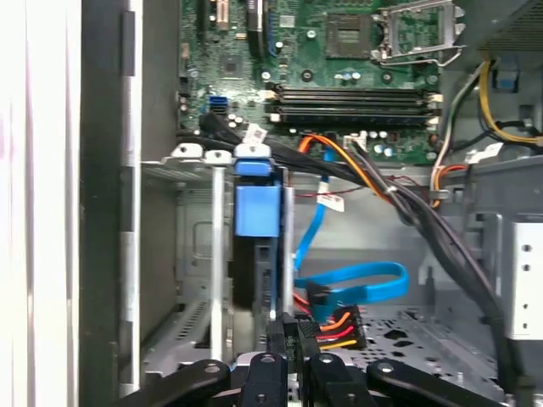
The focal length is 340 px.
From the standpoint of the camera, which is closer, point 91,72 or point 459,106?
point 91,72

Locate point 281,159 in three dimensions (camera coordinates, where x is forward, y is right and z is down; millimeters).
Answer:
(253, 9, -36)

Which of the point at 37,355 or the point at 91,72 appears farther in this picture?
the point at 37,355

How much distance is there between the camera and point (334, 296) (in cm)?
14.3

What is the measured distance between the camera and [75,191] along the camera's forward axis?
335 millimetres

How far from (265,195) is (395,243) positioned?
20.8cm

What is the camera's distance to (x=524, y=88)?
1.069 ft

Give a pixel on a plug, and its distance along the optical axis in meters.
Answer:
[334,326], 0.181 meters

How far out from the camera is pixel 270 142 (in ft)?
0.810

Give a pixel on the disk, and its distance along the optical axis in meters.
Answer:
(255,255), 0.180 meters

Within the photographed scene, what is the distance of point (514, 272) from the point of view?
172mm

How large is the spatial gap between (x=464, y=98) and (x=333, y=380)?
305mm

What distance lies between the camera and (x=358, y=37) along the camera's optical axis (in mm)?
314

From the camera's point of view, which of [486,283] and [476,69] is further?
[476,69]

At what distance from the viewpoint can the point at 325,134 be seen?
0.962 feet

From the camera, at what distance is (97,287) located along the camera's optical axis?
0.159m

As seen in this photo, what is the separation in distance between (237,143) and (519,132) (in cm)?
27.7

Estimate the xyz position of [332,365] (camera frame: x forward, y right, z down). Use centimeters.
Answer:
(10.9, 2.0, 5.1)

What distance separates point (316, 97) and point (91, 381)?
0.877 ft

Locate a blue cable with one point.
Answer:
(355, 279)
